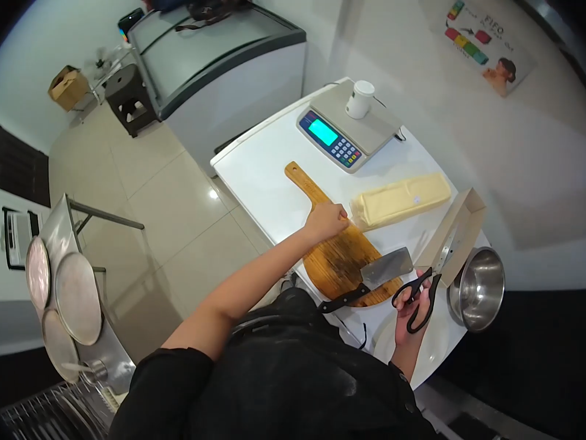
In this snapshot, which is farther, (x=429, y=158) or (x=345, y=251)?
(x=429, y=158)

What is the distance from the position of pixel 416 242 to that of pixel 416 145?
11.94 inches

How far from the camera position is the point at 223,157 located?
0.580 metres

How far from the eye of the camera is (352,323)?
0.499 metres

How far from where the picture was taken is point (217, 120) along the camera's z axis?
802 millimetres

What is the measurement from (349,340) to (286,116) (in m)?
0.626

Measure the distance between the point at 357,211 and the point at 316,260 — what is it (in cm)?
14.5

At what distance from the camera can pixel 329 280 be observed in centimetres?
49.9

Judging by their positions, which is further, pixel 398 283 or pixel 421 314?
pixel 398 283

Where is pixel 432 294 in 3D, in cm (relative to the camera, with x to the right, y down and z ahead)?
(22.6, 11.7, 29.7)

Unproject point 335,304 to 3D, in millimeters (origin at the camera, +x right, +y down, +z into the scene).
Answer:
(96, 188, 469)

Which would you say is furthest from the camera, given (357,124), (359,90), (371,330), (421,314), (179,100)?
(179,100)

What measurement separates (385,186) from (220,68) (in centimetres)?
69.4

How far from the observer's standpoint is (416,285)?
13.25 inches

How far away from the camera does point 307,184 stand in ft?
1.803

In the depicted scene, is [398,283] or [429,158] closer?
[398,283]

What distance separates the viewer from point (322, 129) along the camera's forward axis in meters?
0.561

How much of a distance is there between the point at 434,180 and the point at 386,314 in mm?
370

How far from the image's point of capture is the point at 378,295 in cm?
49.6

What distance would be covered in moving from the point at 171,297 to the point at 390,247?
130.6cm

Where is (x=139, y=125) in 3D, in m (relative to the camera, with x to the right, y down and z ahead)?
(-1.274, -0.807, 1.429)

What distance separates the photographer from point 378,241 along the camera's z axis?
0.559 metres

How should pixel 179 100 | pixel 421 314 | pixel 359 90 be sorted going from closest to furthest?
pixel 421 314, pixel 359 90, pixel 179 100
